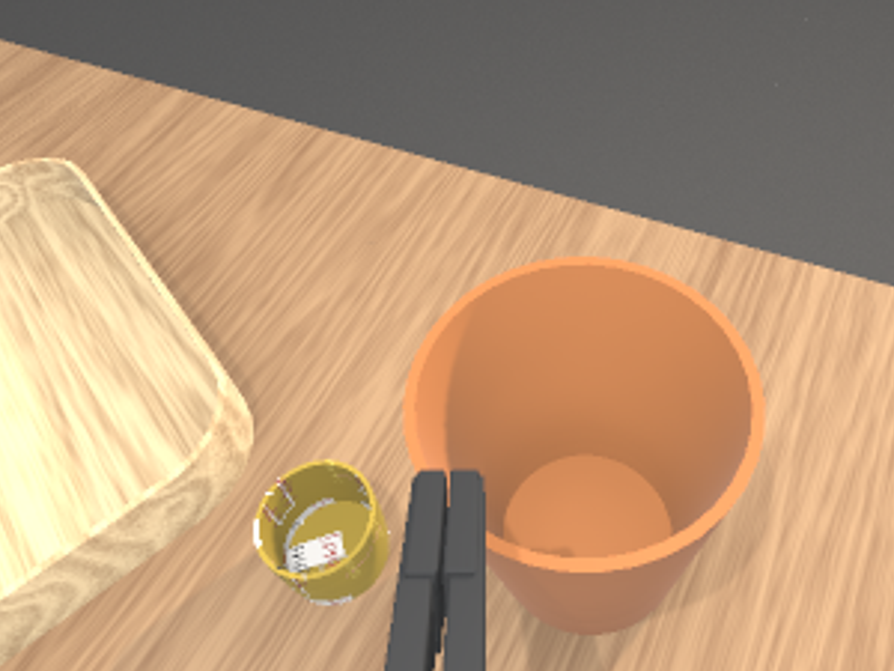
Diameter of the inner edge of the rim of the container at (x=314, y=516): 3.6 cm
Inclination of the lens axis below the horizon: 53°
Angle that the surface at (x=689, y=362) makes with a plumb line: 8°
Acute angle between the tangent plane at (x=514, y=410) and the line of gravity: 8°
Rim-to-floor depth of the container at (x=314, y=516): 2.7 cm
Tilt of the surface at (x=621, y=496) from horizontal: 0°
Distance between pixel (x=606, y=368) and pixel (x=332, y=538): 11.5 cm
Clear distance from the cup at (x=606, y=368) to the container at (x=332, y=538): 3.1 cm
